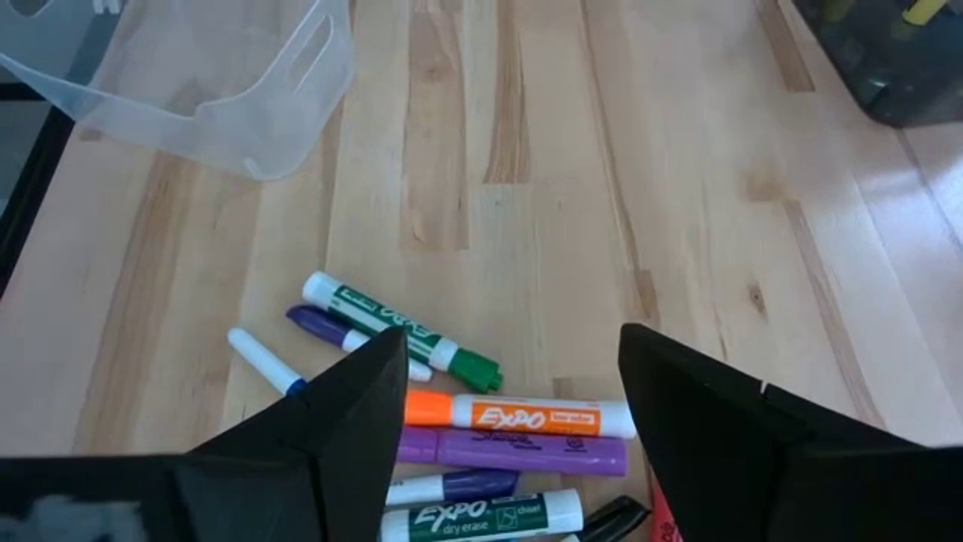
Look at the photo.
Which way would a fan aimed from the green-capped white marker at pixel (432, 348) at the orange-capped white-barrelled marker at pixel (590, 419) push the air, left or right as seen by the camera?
right
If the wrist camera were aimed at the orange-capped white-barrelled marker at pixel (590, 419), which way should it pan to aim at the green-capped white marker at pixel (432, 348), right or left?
left
